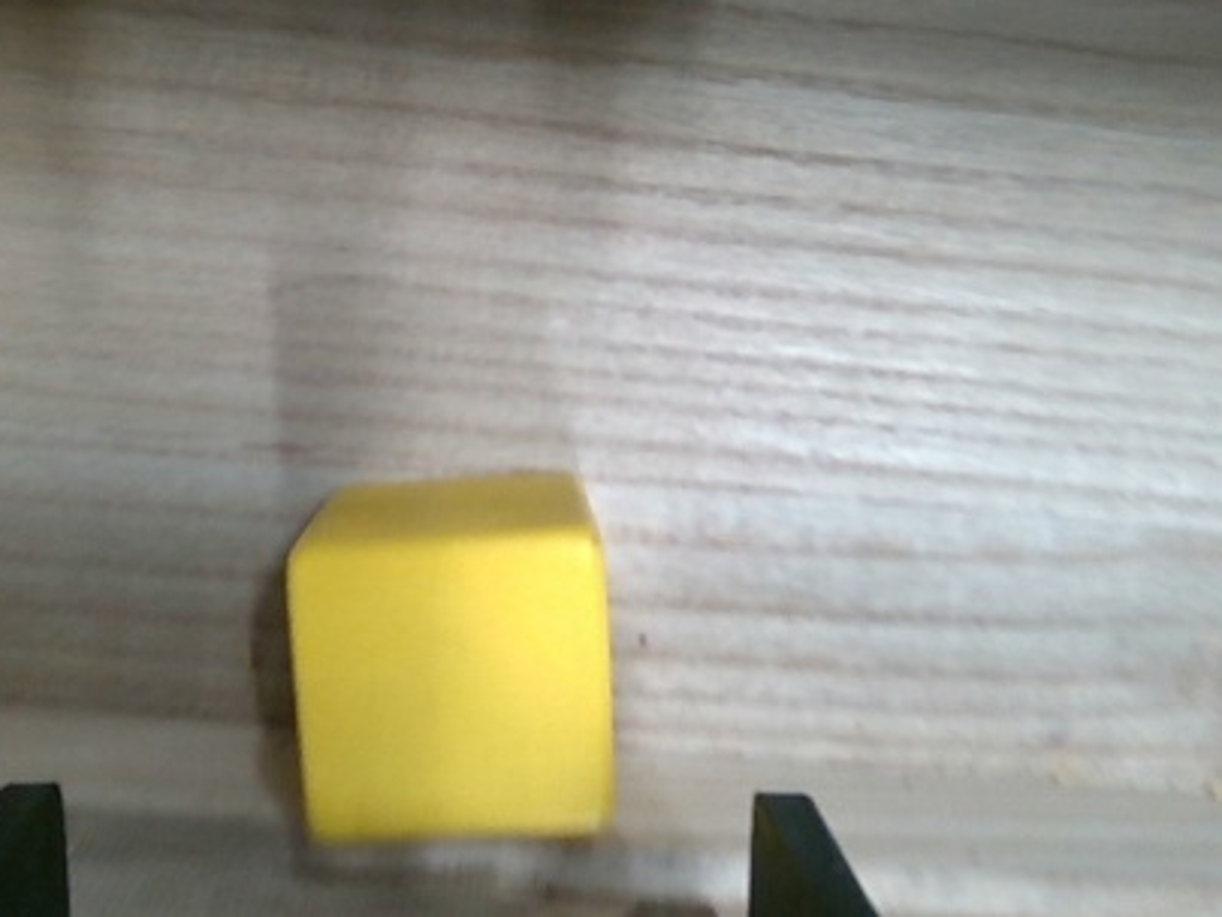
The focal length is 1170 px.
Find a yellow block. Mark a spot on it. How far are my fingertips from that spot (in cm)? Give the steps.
Where the fingertips would meet: pixel (419, 821), depth: about 16.4 cm
Yellow block: pixel (445, 601), depth: about 18.3 cm
Ahead = object depth - fingertip depth = 18.3 - 16.4 = 1.9 cm
Right of the fingertips: about 0.3 cm
Down from the fingertips: about -2.8 cm
Total distance = sqrt(ahead^2 + right^2 + down^2) = sqrt(1.9^2 + 0.3^2 + (-2.8)^2) = 3.4 cm
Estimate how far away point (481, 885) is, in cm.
19.4
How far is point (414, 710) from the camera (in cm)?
18.4
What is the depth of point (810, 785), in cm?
22.8
